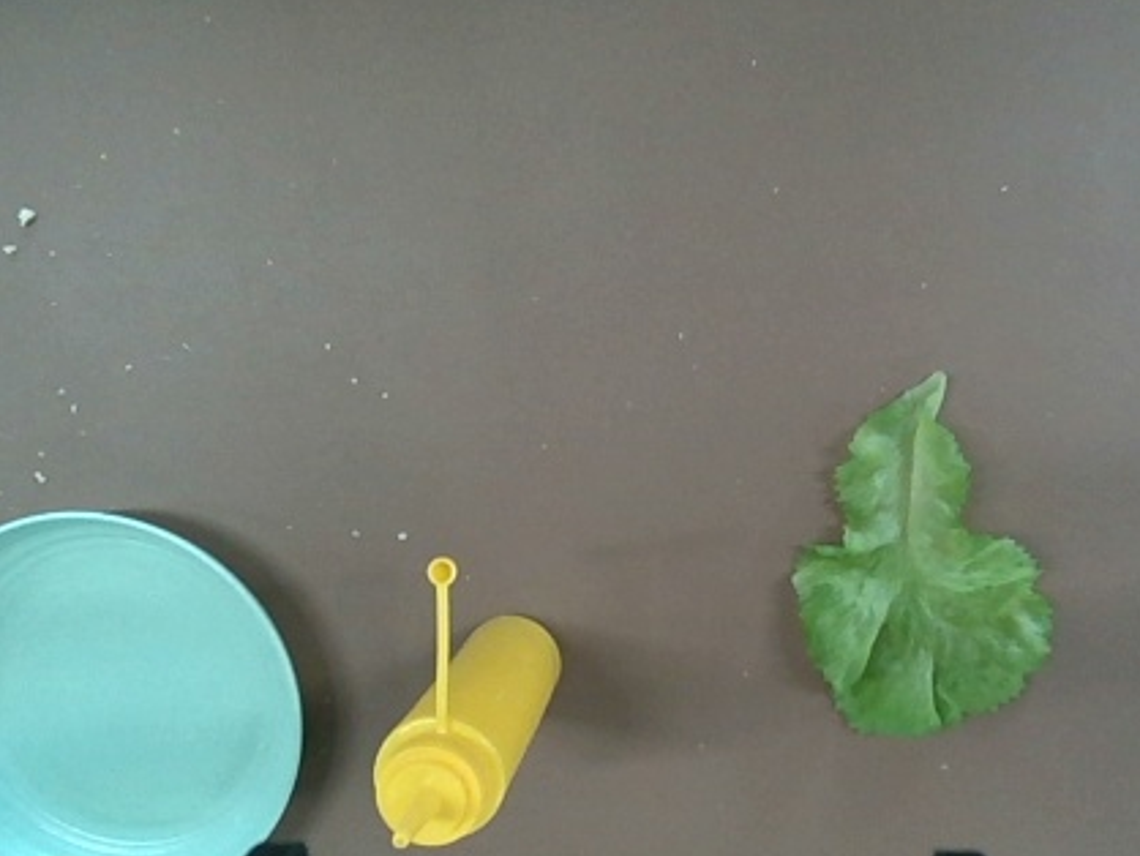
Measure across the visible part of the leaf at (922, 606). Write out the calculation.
Actual size ≈ 13.8 cm
Edges: (849, 458), (975, 713)
Size in the image = √((975 - 849)² + (713 - 458)²) = 284 px
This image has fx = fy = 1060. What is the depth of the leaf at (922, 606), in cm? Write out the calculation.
Depth = focal length × actual size / size in the image = 1060 × 13.8 / 284 = 51.5 cm
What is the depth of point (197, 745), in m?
0.521
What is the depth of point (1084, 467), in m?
0.495
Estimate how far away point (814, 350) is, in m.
0.489
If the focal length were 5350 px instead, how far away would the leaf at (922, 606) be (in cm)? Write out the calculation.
Depth = focal length × actual size / size in the image = 5350 × 13.8 / 284 = 260.0 cm
